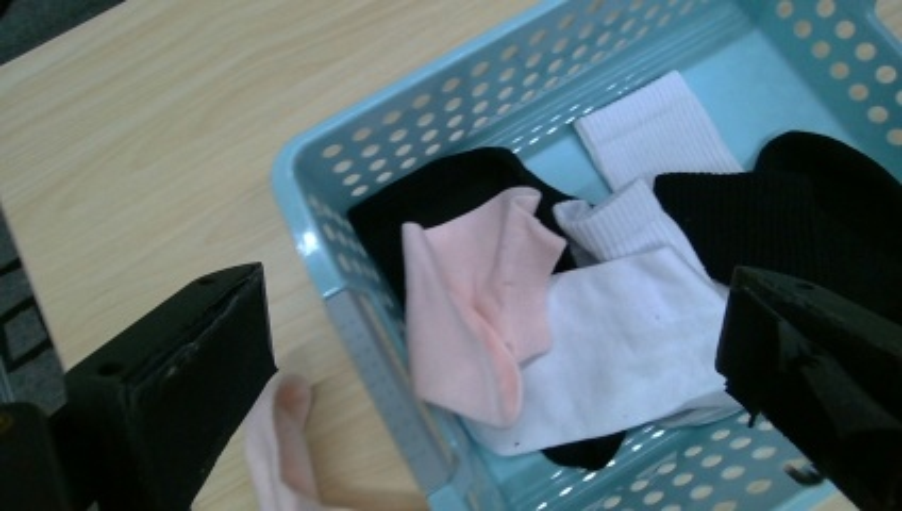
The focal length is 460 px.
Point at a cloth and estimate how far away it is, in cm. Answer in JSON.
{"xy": [649, 135], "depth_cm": 26.0}
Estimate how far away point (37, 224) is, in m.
0.280
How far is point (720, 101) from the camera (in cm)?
26.7
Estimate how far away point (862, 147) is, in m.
0.254
